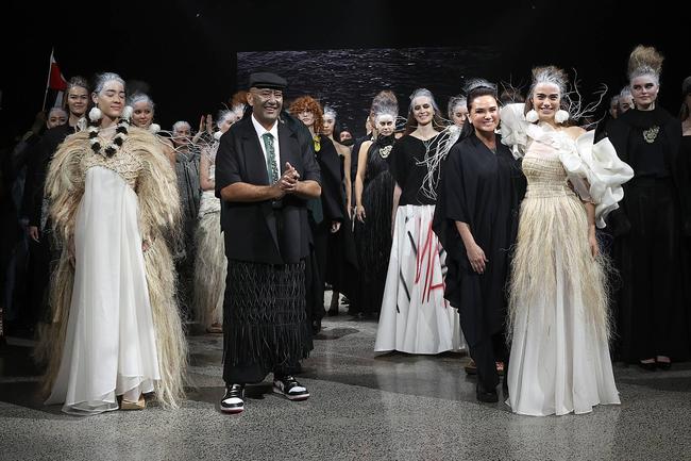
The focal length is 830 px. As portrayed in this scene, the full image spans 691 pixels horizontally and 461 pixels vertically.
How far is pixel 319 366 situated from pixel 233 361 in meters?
1.12

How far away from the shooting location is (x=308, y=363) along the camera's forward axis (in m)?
5.10

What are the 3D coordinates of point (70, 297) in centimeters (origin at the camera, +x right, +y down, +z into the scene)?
(-133, 32, 405)

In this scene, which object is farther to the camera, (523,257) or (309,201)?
(309,201)

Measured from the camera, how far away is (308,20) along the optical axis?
829 centimetres

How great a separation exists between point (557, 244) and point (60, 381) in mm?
2440

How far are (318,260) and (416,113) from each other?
1171 millimetres

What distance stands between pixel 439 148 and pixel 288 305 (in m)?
1.84

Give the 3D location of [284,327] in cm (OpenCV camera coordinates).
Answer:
(-29, 46, 399)

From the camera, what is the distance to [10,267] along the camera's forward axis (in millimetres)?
7039

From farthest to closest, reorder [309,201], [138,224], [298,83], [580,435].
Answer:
[298,83]
[309,201]
[138,224]
[580,435]

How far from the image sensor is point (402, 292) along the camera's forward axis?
5355 mm

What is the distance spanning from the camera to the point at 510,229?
13.2 ft

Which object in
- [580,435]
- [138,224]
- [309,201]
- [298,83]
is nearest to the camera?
[580,435]

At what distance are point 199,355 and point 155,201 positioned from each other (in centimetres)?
173

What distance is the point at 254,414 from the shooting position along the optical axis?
3809mm

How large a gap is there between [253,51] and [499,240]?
16.4ft

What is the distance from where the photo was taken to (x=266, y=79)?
12.8 feet

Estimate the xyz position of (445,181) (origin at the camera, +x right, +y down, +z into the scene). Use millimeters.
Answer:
(490, -238, 4066)

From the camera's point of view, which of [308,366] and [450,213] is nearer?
[450,213]

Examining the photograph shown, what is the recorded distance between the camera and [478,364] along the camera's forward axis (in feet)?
13.0

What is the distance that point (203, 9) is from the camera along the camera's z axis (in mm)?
8117
